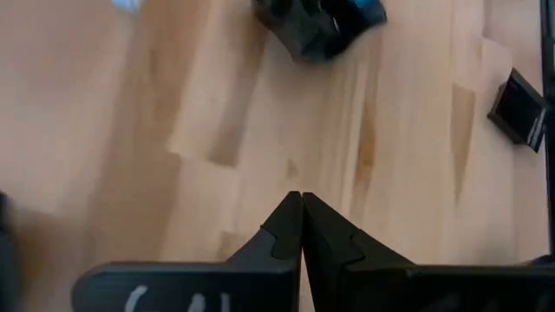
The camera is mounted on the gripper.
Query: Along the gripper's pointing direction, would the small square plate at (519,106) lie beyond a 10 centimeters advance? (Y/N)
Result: Y
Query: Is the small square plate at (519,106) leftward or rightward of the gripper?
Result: right
